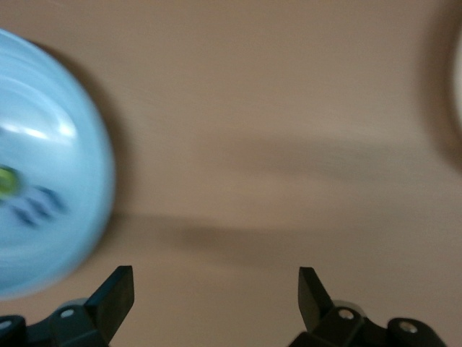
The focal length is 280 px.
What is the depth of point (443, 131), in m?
0.231
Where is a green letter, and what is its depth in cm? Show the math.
Pixel: (6, 181)
Edge pixels: (10, 168), (10, 196)
Size in the image = 196 − 168 = 28 px
True size ≈ 2.1 cm
Distance = focal length × true size / size in the image = 280 × 2.1 / 28 = 21.0 cm
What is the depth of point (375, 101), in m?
0.225
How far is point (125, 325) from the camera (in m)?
0.242
